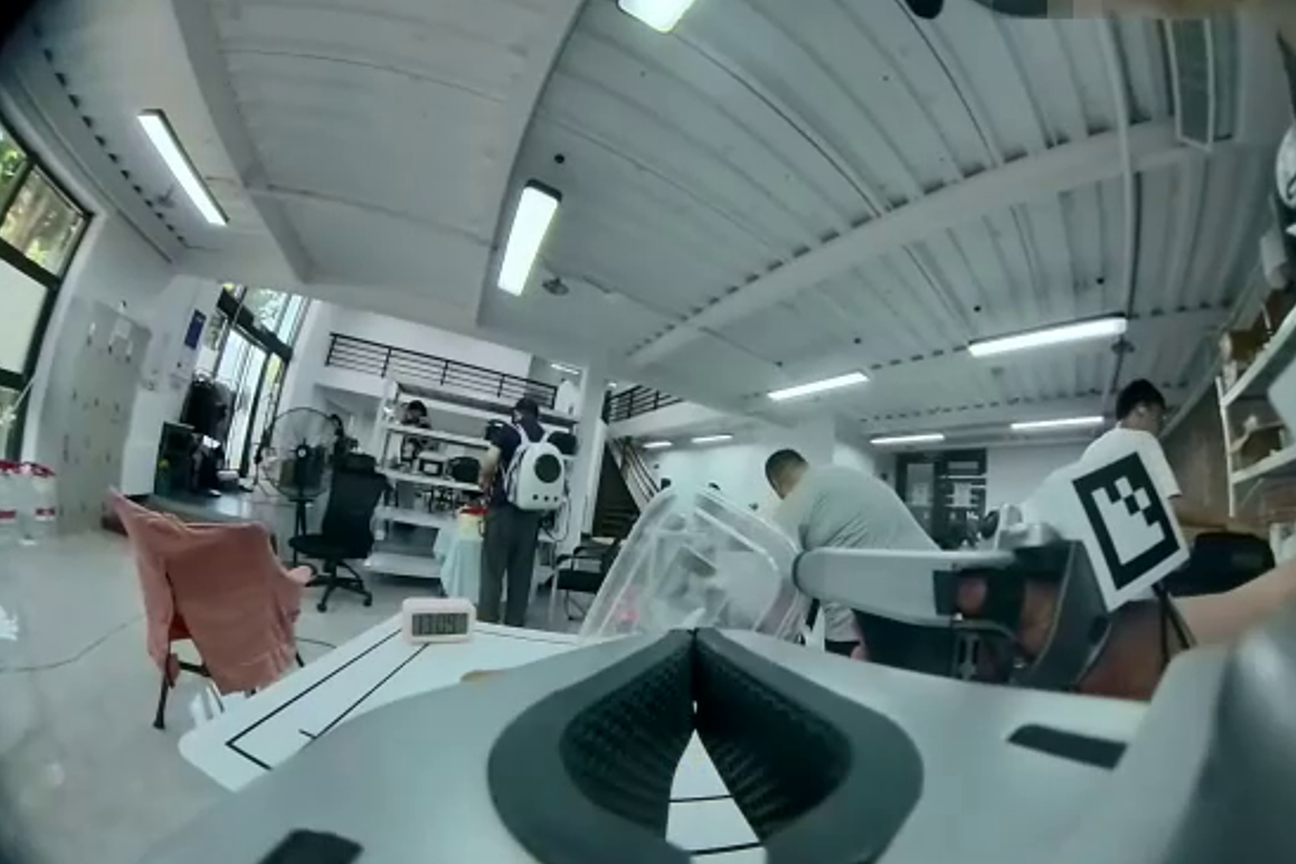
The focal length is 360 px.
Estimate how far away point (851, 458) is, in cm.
463.3
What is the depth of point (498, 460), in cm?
213.7
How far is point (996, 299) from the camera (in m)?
2.198
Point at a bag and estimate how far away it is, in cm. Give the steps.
Pixel: (536, 472)
Edges: (535, 441), (535, 510)
Apparent span = 510 − 441 = 69 px
Real span ≈ 42.8 cm
Distance = focal length × real span / apparent span = 360 × 42.8 / 69 = 223.3 cm
